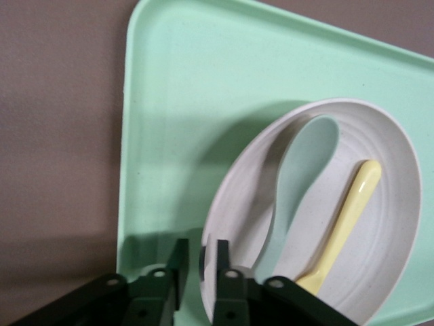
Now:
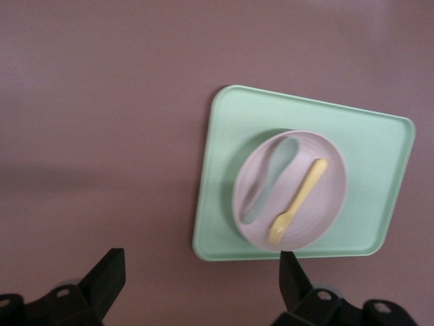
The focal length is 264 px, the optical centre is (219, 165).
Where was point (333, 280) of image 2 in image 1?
out of view
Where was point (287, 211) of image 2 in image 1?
[313, 271]
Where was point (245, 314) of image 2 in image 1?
out of view
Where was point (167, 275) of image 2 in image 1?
out of view
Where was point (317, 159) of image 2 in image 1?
[364, 163]
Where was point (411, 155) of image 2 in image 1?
out of view
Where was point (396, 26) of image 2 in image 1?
out of view
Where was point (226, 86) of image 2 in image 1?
out of view
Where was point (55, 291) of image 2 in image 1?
on the gripper
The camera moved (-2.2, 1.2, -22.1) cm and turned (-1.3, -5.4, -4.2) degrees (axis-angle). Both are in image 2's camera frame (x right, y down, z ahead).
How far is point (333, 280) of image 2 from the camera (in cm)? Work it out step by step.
Same point in image 1: out of view, so can't triangulate
Depth by eye ≈ 50.0 cm
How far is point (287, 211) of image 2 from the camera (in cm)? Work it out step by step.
Same point in image 1: (313, 271)
Lens distortion: small
With the camera's turn undone = (313, 271) rotated by (1.3, 5.4, 4.2) degrees = (333, 276)
Parallax in y = 276 - 211 = 65 px
Pixels from centre = 276 - 165 = 111 px
Depth = (focal length · move down - pixels from centre · move ahead) / parallax = (264 · 1.2 - 111 · (-22.1)) / 65 = (316.8 - (-2453.1)) / 65 = 2769.9 / 65 = 42.6 cm
